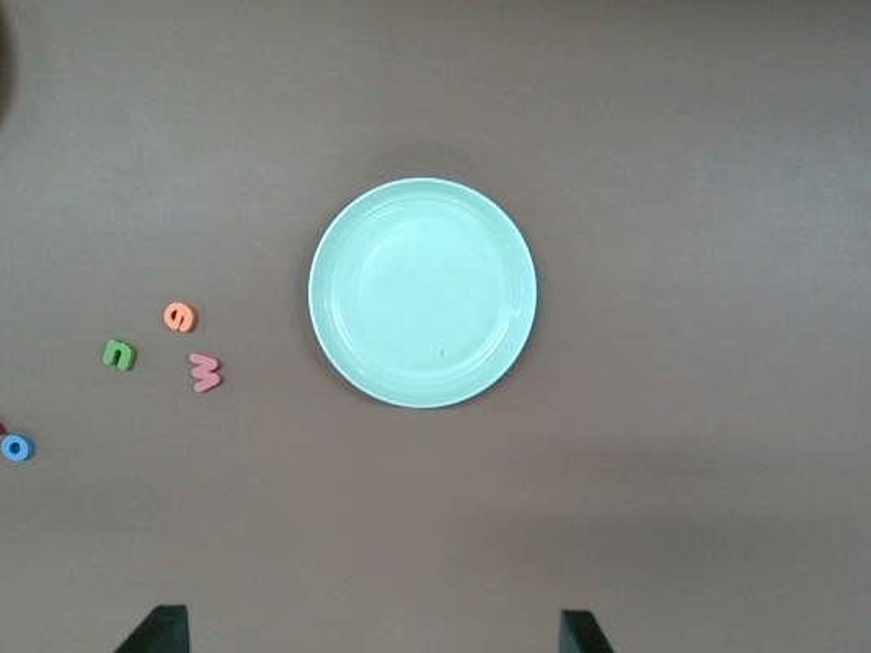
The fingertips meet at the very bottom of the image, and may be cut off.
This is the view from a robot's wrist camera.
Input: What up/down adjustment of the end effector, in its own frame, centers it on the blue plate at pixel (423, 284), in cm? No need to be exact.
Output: 11 cm up
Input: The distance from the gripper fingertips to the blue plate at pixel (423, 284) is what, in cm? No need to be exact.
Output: Approx. 44 cm
